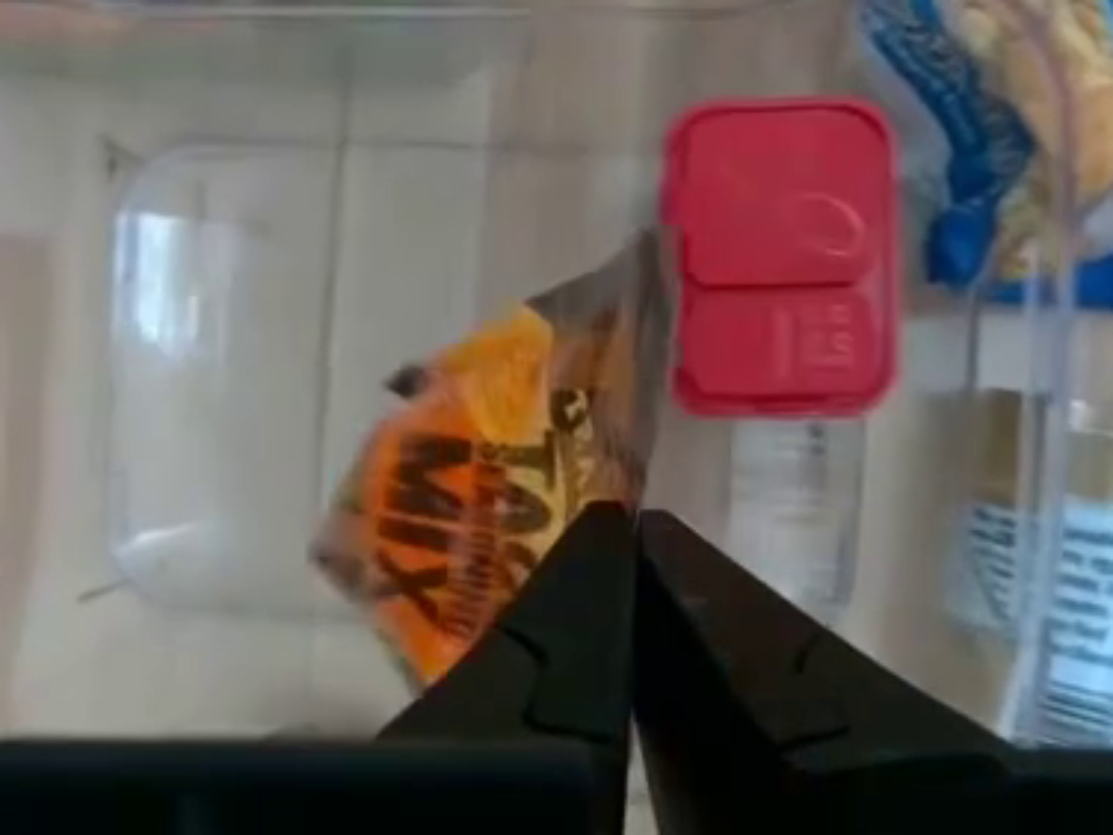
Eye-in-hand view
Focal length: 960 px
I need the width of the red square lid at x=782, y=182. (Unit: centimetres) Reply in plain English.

The physical width of the red square lid at x=782, y=182 comes out to 4.3 cm.

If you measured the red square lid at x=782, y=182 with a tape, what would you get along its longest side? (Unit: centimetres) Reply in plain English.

Along its longest axis, the red square lid at x=782, y=182 measures 6.4 cm.

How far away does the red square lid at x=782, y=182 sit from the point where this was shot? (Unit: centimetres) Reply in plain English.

Looking through the camera, the red square lid at x=782, y=182 is about 19.7 cm away.

